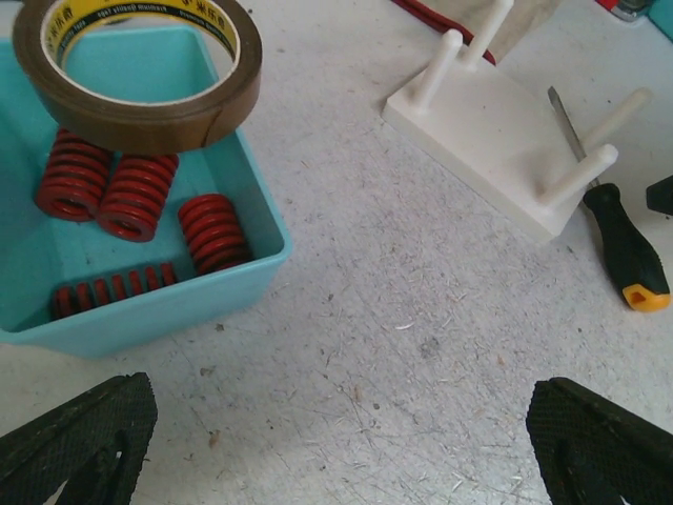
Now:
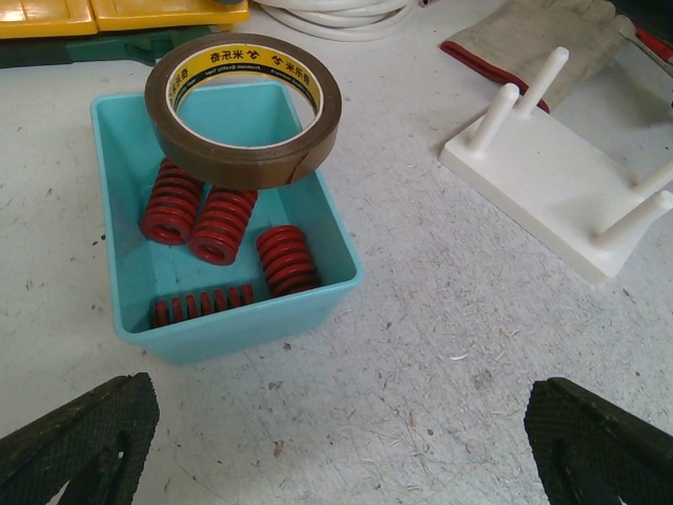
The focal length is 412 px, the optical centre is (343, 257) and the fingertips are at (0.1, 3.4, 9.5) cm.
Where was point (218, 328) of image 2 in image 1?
[138, 313]
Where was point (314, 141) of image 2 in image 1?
[231, 95]
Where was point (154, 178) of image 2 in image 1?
[51, 144]
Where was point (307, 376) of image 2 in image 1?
[243, 358]
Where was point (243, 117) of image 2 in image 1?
[150, 69]
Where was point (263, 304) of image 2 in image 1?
[188, 283]
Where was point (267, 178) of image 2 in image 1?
[176, 140]
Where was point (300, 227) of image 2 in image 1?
[226, 196]
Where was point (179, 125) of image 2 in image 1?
[60, 77]
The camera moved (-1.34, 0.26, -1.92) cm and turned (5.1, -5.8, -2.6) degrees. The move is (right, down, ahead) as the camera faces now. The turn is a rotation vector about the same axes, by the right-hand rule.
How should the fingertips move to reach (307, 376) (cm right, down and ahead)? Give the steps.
Match in image 1: (243, 358)
Lens distortion: small
Corrected for the turn = (243, 358) rotated by (-5.1, 5.8, 2.6) degrees = (279, 392)
Disparity in x = 279 - 307 = -28 px
Pixels from centre = 279 - 343 = -64 px
Depth = (focal length × move right - pixels from centre × move ahead) / disparity = (412 × (-1.34) - (-64) × (-1.92)) / (-28) = (-552.08 - 122.88) / (-28) = -674.96 / (-28) = 24.1 cm
Right of the camera = (x - centre x) × depth / focal length = (307 - 343) × 24.1 / 412 = -2.1 cm
Down from the camera = (y - centre y) × depth / focal length = (376 - 257) × 24.1 / 412 = 7.0 cm
Offset = (right, down, depth) - fingertips = (-2.1, 7.0, 24.1) - (0.1, 3.4, 9.5) = (-2.2, 3.6, 14.6) cm
Would closing now pinch that exact spot? no
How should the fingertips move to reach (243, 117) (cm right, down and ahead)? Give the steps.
Match in image 1: (150, 69)
Lens distortion: small
Corrected for the turn = (150, 69) rotated by (-5.1, 5.8, 2.6) degrees = (212, 111)
Disparity in x = 212 - 243 = -31 px
Pixels from centre = 212 - 343 = -131 px
Depth = (focal length × move right - pixels from centre × move ahead) / disparity = (412 × (-1.34) - (-131) × (-1.92)) / (-31) = (-552.08 - 251.52) / (-31) = -803.6 / (-31) = 25.9 cm
Right of the camera = (x - centre x) × depth / focal length = (243 - 343) × 25.9 / 412 = -6.3 cm
Down from the camera = (y - centre y) × depth / focal length = (117 - 257) × 25.9 / 412 = -8.8 cm
Offset = (right, down, depth) - fingertips = (-6.3, -8.8, 25.9) - (0.1, 3.4, 9.5) = (-6.4, -12.2, 16.4) cm
Would closing now pinch that exact spot? no
